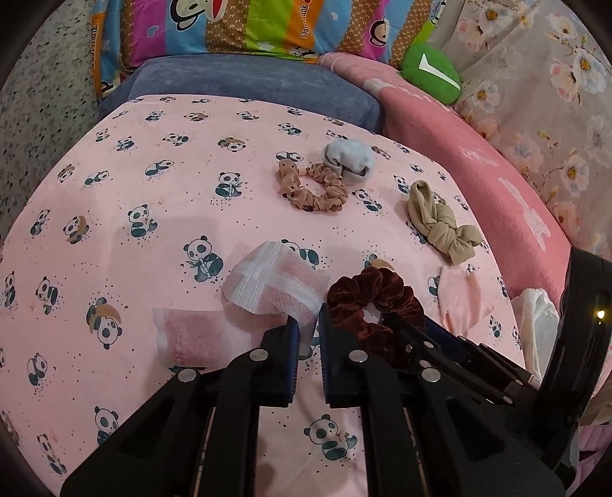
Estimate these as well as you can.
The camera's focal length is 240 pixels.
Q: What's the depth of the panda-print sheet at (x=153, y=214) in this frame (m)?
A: 0.164 m
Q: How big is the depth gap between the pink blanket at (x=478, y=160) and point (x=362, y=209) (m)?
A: 0.193 m
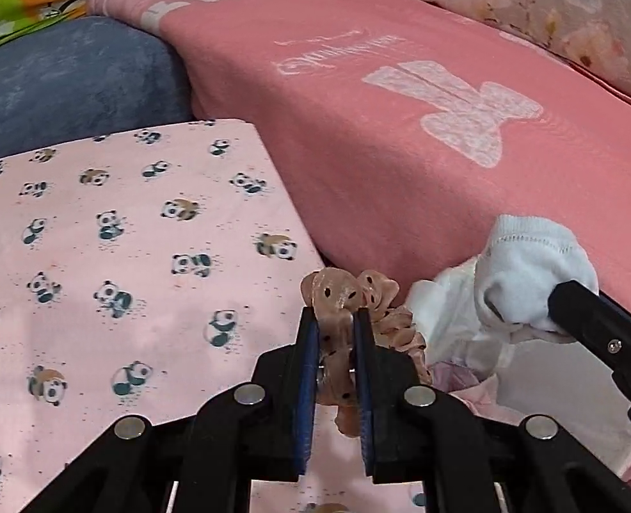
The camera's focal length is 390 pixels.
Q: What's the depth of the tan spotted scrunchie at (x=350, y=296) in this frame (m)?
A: 0.112 m
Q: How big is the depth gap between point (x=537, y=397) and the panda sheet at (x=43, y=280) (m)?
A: 0.130 m
